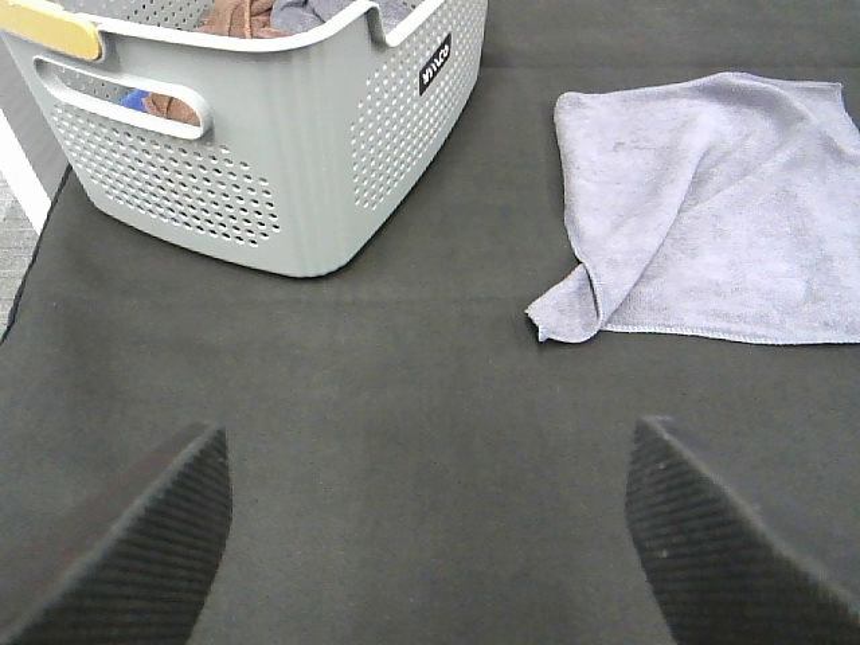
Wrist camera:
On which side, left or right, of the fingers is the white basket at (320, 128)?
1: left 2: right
1
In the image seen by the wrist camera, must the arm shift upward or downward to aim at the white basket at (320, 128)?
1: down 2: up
2
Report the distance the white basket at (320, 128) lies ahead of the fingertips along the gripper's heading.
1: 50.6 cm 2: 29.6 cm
2
